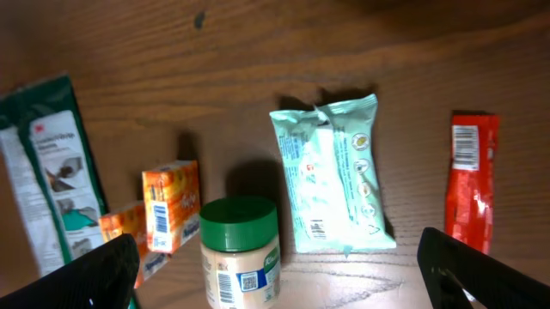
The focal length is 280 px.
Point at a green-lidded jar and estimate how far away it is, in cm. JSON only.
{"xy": [239, 230], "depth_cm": 20.8}
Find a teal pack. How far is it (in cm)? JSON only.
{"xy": [323, 134], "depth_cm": 21.2}
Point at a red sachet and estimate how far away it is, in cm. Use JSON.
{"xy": [468, 215], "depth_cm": 20.9}
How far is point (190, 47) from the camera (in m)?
0.260
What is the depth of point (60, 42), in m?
0.301
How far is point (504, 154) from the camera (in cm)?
20.5
